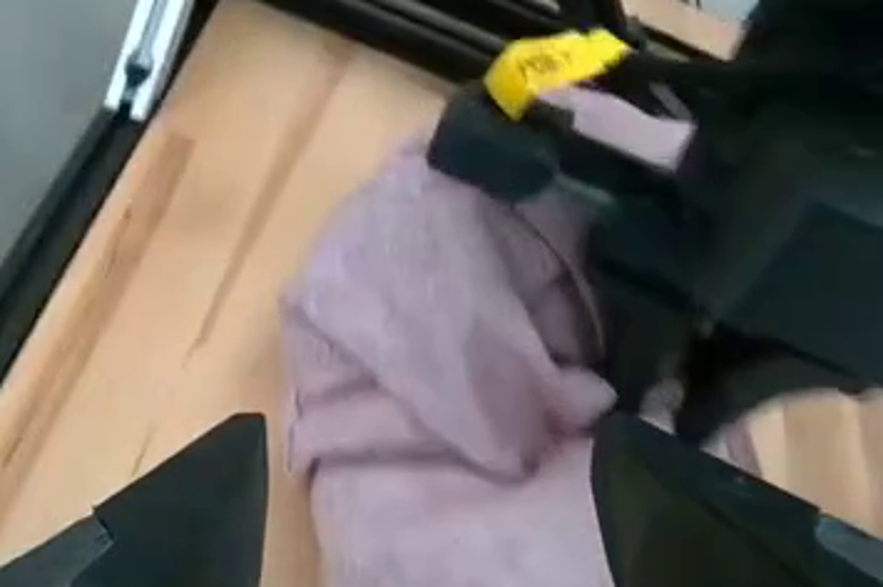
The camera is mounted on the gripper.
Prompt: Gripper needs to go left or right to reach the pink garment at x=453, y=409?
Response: Right.

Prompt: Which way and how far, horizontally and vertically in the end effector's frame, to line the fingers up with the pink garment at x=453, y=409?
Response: 0.020 metres right, 0.055 metres down.

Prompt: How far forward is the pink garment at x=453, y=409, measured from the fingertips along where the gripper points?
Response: Approx. 0.117 metres.

